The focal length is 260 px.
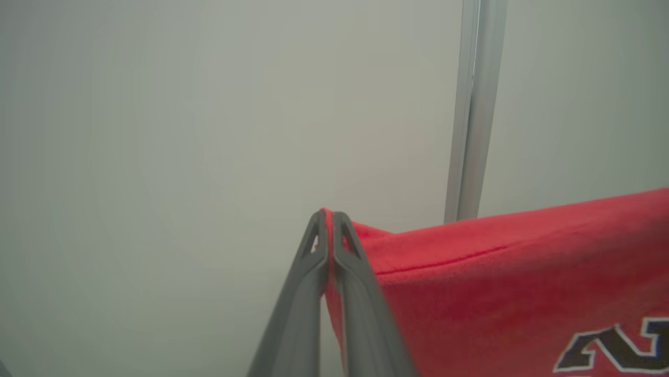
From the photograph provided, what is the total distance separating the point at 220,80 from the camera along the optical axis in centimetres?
33.7

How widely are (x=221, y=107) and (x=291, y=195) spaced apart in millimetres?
161

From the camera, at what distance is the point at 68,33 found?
0.286 m

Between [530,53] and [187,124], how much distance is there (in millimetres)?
544

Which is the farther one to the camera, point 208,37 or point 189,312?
point 189,312

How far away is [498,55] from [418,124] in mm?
168

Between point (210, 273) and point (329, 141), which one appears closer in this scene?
point (329, 141)

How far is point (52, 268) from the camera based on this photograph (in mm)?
386

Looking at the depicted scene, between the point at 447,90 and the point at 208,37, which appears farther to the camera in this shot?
the point at 447,90

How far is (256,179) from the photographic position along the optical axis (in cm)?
39.4

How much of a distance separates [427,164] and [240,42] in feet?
1.098

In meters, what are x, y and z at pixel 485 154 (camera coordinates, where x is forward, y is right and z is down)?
(0.452, 0.269, -0.084)

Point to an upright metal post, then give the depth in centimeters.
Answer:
(472,115), 43.0 centimeters

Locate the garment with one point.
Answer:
[512, 277]

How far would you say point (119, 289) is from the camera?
0.420 m

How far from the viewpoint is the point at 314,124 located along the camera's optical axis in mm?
378

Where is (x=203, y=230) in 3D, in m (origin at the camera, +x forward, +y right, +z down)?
(0.410, -0.212, 0.046)

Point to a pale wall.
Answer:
(156, 131)

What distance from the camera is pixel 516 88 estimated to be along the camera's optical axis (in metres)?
0.420

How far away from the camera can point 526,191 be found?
48.8cm
